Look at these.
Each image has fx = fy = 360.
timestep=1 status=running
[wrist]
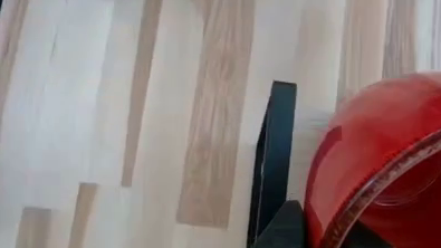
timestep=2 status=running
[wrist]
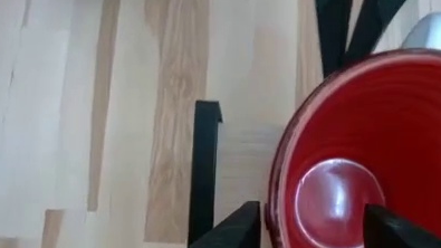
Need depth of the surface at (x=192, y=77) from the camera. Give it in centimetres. 34.9
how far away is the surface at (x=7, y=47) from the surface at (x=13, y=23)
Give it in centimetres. 2.4
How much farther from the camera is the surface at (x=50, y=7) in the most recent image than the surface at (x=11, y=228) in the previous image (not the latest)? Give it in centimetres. 5.2
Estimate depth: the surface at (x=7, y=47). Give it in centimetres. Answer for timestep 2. 36.7
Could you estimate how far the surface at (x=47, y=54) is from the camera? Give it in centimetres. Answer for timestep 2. 36.4
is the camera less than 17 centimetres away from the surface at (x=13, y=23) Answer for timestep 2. no
